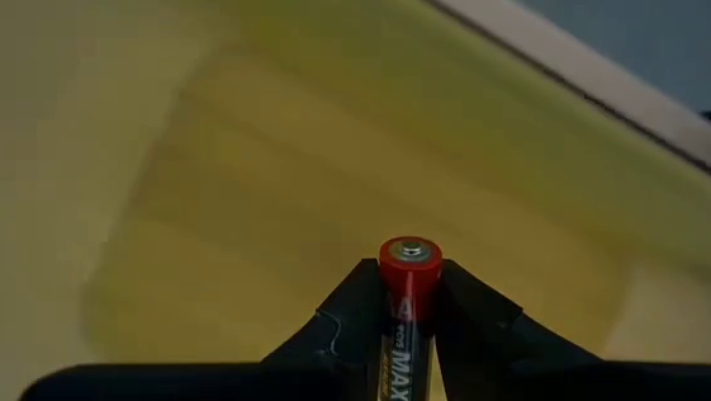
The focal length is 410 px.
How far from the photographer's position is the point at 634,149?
0.141 meters

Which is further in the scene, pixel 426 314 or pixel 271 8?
pixel 271 8

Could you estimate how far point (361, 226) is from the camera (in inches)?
5.40

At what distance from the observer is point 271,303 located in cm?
13.7

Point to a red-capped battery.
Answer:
(408,286)

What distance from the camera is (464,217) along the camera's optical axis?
139 millimetres

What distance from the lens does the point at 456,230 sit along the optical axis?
13.9 cm

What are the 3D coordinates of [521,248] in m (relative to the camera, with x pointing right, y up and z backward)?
(0.058, -0.017, -0.141)

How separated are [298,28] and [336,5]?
0.046 feet

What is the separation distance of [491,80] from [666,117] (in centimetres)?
6.6

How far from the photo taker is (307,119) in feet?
0.437

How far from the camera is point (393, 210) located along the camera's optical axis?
0.451 ft

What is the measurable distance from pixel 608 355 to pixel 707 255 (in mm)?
52

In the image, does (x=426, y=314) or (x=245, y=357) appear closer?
(x=426, y=314)

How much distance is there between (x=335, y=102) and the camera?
13.3 cm

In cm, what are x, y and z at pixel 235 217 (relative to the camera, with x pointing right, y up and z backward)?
(-3.9, -0.6, -13.4)
